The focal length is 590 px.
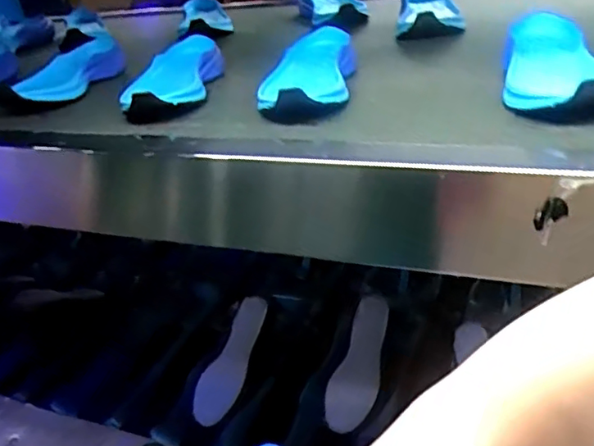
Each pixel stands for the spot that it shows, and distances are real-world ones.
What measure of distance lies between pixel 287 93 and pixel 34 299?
0.705 metres

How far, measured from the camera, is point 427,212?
1000 mm

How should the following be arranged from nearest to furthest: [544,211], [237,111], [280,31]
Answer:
[544,211], [237,111], [280,31]

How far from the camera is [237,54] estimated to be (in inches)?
40.19

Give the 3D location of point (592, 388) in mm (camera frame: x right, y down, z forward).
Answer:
(119, 66, 236)

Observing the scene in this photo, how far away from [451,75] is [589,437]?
53.0 cm

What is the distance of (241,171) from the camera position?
0.702 meters

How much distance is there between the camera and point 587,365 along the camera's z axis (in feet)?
0.781

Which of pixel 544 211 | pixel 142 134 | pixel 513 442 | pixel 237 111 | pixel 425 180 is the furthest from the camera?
pixel 425 180

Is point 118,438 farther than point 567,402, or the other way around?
point 118,438

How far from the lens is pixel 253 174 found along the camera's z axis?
28.26 inches

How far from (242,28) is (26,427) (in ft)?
2.470

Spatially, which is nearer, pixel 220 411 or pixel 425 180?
pixel 220 411

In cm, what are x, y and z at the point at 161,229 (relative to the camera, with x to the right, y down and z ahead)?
(-14.5, 0.7, 63.3)

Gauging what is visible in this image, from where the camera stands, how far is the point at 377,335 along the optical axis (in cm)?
89.0

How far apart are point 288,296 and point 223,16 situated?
54.5 cm

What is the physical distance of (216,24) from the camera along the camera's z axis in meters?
1.098

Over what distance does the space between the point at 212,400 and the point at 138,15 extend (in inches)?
44.48

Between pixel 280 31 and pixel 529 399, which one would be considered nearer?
pixel 529 399

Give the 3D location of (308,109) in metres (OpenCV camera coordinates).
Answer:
(0.011, -0.107, 0.553)

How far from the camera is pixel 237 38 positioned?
1058mm

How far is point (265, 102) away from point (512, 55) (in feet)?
0.811

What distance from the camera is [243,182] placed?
0.724 metres
